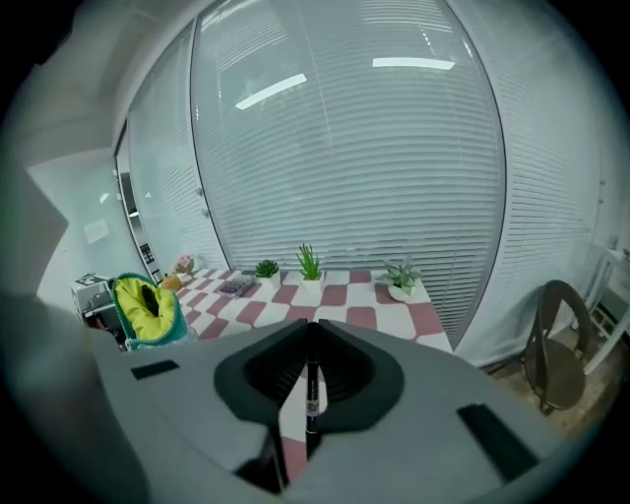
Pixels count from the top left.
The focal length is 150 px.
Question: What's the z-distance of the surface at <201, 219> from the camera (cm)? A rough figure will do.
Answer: roughly 60 cm

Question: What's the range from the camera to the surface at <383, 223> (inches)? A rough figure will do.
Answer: roughly 16 in

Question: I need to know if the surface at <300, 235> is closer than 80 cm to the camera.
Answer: yes

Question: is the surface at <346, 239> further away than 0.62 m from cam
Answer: no

